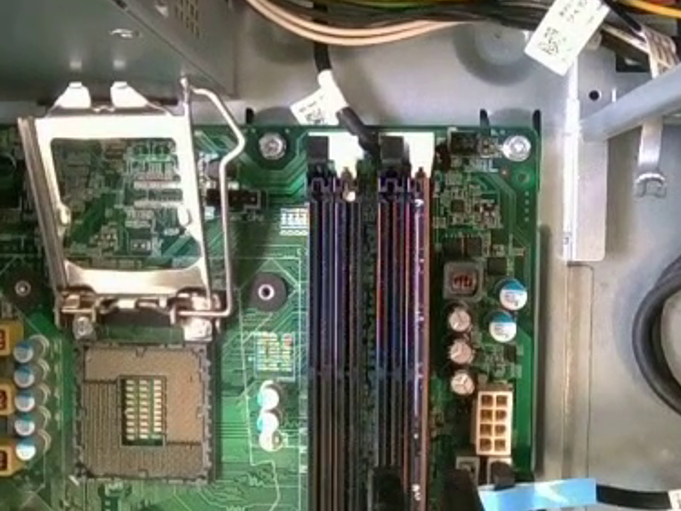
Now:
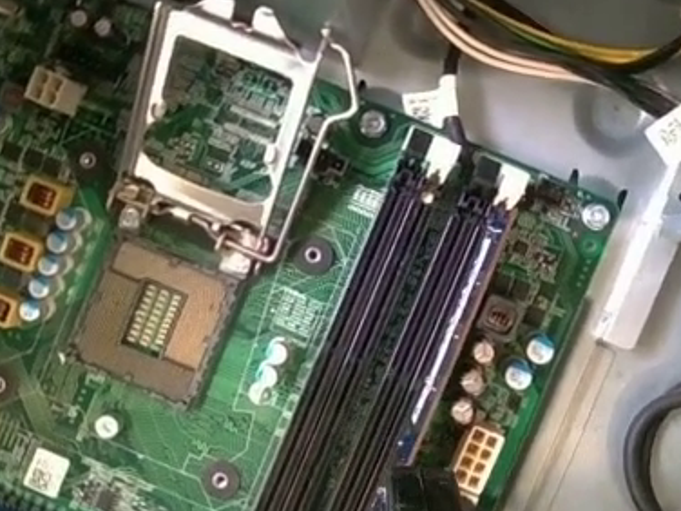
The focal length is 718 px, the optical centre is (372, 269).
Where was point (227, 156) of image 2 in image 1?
[149, 232]
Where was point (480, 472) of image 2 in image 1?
[503, 433]
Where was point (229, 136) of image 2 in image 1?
[143, 213]
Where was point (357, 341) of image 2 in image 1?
[338, 356]
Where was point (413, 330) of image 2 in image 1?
[387, 324]
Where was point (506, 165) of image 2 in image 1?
[409, 135]
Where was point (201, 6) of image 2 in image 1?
[59, 105]
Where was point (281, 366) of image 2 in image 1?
[279, 408]
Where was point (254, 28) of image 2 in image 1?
[115, 105]
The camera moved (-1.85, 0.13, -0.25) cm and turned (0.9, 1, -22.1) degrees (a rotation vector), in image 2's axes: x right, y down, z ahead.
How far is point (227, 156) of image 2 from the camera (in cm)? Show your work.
Same point in image 1: (149, 232)
Lens distortion: small
With the camera's turn undone = (149, 232) rotated by (-0.9, -1, 22.1) degrees = (164, 159)
Shift in x = 164 - 227 = -63 px
Pixels from centre = 164 - 372 = -208 px
Depth = (focal length * move right - pixels from centre * move ahead) / shift = (718 * (-1.85) - (-208) * (-0.25)) / (-63) = (-1328.3 - 52) / (-63) = -1380.3 / (-63) = 21.9 cm
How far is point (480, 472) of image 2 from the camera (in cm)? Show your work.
Same point in image 1: (503, 433)
Lens distortion: small
With the camera's turn undone = (503, 433) rotated by (-0.9, -1, 22.1) degrees = (417, 479)
Shift in x = 417 - 480 = -63 px
Pixels from centre = 417 - 372 = 45 px
Depth = (focal length * move right - pixels from centre * move ahead) / shift = (718 * (-1.85) - 45 * (-0.25)) / (-63) = (-1328.3 - (-11.25)) / (-63) = -1317.05 / (-63) = 20.9 cm
